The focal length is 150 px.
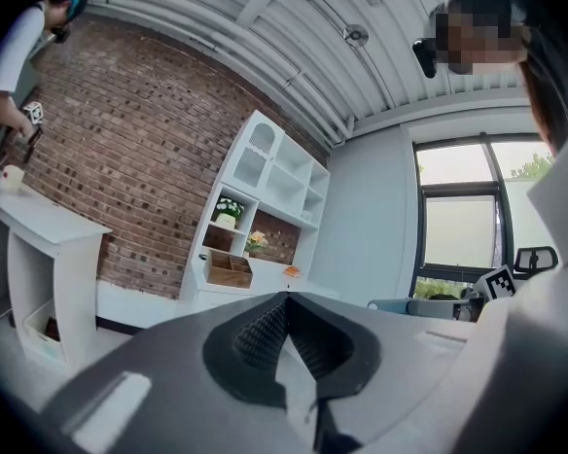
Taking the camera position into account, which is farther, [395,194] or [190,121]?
[395,194]

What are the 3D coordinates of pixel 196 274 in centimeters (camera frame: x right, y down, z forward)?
(-39.2, 21.7, 59.6)

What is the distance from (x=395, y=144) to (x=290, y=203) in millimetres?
1462

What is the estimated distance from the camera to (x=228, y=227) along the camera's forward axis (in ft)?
2.94

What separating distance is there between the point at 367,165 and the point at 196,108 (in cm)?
188.5

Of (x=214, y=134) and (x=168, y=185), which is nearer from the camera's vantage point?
(x=168, y=185)

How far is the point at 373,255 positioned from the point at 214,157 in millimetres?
1663

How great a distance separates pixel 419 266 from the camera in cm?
107.7

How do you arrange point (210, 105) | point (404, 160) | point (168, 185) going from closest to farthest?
point (168, 185), point (210, 105), point (404, 160)

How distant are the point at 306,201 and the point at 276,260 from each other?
724 mm

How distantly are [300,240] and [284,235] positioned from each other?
0.581ft

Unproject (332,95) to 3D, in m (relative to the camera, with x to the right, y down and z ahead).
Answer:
(0.621, -1.711, 1.456)

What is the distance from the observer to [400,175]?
1227 mm

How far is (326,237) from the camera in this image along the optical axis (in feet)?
5.58

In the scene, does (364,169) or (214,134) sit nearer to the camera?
(214,134)

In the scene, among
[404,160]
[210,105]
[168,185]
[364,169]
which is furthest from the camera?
[364,169]

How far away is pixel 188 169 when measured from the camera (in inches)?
38.03

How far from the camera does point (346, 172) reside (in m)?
1.76

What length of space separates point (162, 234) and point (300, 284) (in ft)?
3.55

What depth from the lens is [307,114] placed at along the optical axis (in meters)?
1.50

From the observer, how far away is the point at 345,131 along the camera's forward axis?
1.53 m

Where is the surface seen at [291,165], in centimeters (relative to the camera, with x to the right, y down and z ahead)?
(7.7, -66.0, 149.9)

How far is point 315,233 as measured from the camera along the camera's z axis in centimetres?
144.9
